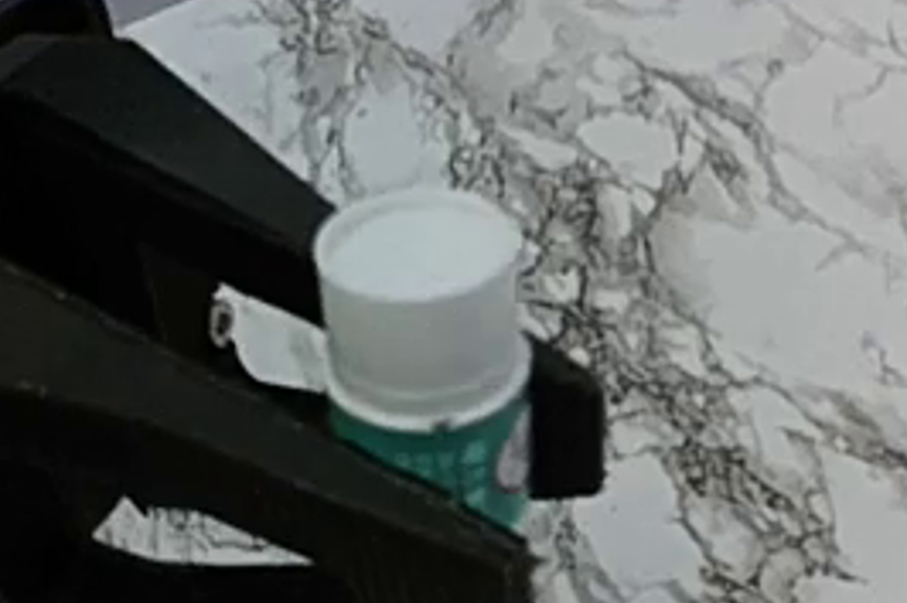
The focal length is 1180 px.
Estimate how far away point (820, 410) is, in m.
0.46
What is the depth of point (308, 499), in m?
0.11
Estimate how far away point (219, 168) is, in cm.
13.6
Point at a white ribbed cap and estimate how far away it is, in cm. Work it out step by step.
Location: (417, 264)
Opposite edges: (414, 192), (428, 424)
Size in pixels = √((428 - 414)² + (424 - 192)²) = 232 px
Physical size ≈ 2.2 cm
Depth = focal length · physical size / size in pixels = 1180 · 2.2 / 232 = 11.2 cm
